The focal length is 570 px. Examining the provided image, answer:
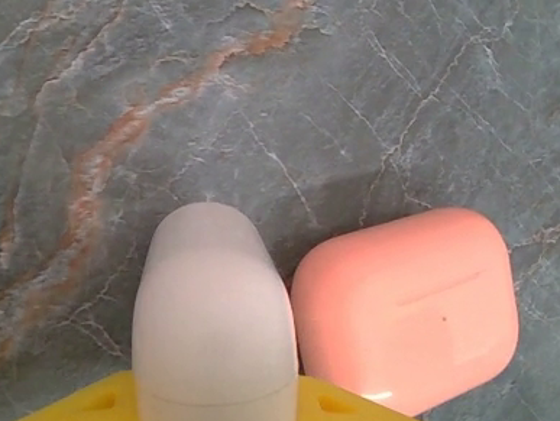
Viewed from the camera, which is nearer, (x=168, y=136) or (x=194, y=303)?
(x=194, y=303)

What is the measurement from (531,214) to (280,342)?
136 mm

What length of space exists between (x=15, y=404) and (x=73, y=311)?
2.1 cm

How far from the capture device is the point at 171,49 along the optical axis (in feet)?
0.411

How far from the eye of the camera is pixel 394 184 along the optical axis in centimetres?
15.6

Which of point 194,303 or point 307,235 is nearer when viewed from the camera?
point 194,303

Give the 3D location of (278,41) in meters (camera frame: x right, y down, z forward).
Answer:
(-0.001, -0.041, 0.139)

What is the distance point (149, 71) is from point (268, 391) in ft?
0.263

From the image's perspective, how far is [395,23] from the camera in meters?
0.158

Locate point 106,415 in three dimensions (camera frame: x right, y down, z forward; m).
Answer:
(-0.022, 0.026, 0.072)

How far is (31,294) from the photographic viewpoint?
0.108 m

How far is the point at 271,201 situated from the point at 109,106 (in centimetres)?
4.4

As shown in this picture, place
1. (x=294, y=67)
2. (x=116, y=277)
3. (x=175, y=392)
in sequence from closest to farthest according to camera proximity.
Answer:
(x=175, y=392) < (x=116, y=277) < (x=294, y=67)

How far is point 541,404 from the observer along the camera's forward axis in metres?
0.181

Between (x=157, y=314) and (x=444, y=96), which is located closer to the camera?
(x=157, y=314)

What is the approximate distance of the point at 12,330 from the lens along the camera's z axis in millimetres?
106

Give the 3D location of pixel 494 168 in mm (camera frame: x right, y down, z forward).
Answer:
(62, -12, 175)

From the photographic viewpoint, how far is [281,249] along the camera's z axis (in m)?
0.138

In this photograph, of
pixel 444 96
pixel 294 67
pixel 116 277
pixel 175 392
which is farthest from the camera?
pixel 444 96

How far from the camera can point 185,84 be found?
126 mm

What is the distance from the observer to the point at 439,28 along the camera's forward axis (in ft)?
0.546

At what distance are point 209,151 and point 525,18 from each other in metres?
0.118

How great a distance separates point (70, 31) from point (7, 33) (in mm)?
13
